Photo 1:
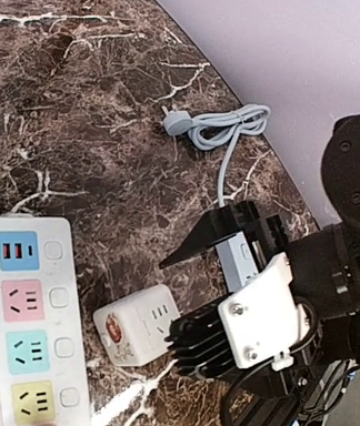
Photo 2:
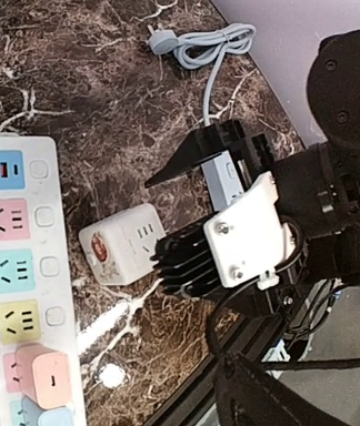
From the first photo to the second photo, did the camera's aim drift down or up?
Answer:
down
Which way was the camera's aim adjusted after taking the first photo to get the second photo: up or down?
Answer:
down
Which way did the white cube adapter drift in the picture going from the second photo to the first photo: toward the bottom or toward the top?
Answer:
toward the bottom
